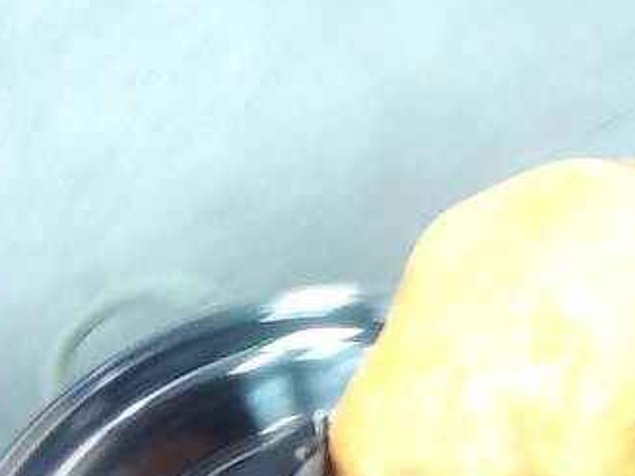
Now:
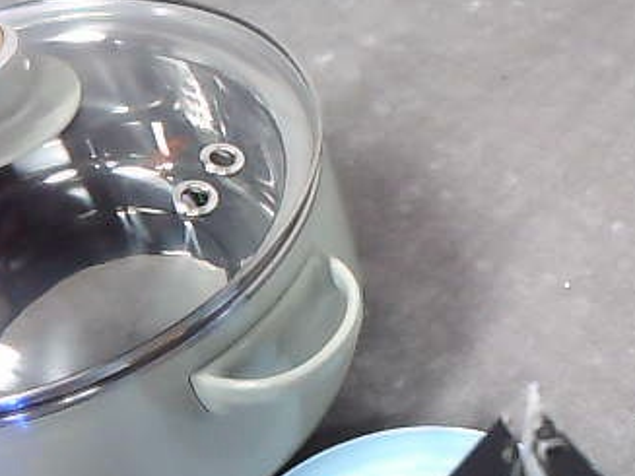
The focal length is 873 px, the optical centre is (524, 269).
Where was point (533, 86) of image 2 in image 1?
out of view
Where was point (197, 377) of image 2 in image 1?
out of view
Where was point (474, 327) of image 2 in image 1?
out of view
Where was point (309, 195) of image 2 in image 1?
out of view
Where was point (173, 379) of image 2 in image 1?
out of view
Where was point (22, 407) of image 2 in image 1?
out of view
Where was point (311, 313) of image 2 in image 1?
out of view
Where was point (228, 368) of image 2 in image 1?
out of view
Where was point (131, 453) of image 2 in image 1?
out of view
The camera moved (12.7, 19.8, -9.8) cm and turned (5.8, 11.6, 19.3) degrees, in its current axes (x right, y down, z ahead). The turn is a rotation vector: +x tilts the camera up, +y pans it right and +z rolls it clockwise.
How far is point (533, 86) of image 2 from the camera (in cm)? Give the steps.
Match in image 1: out of view, so can't triangulate
Depth by eye ≈ 60.1 cm
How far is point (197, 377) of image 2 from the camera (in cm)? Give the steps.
Match in image 1: out of view, so can't triangulate
Depth by eye ≈ 30.4 cm
